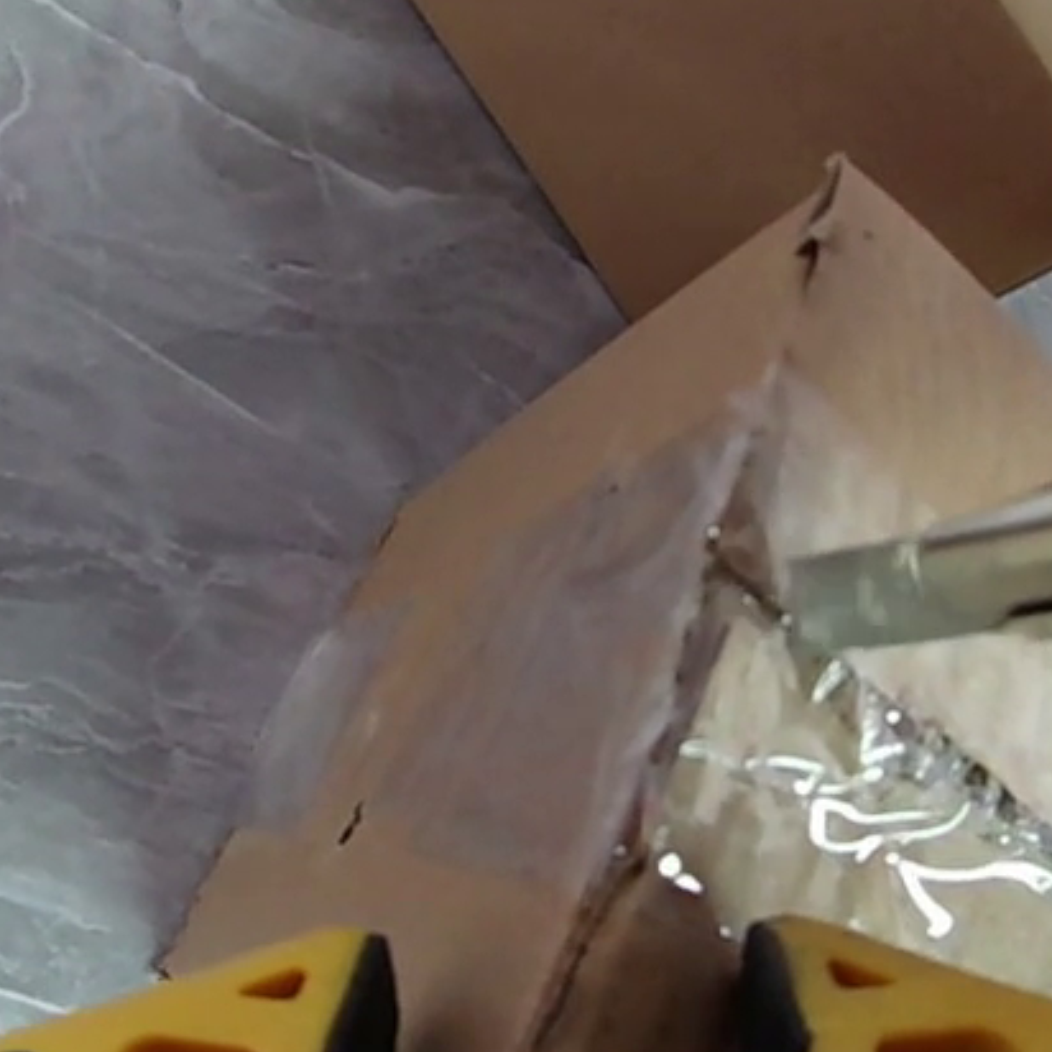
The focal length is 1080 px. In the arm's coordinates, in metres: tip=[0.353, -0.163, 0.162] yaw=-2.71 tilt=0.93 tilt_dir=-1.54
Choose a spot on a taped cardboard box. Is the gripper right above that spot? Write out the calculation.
Taped cardboard box: pixel (494, 785)
Spot straight below the gripper: (602, 959)
Error right in the picture ~ -0.005 m
Error up in the picture ~ 0.018 m
Picture right, in the arm's axes = (cos(yaw), sin(yaw)) = (cos(-2.71), sin(-2.71)) = (-0.908, -0.418)
Picture up, in the arm's axes = (-sin(yaw), cos(yaw)) = (0.418, -0.908)
Move = error right * picture right + error up * picture up = -0.005 * (-0.908, -0.418) + 0.018 * (0.418, -0.908) = (0.012, -0.014) m
Goal = tip + move = (0.353, -0.163) + (0.012, -0.014) = (0.365, -0.177) m
Length of the move = sqrt(0.012**2 + (-0.014)**2) = 0.018 m
Lined up (within 0.02 m)? 0.018 < 0.02, so yes
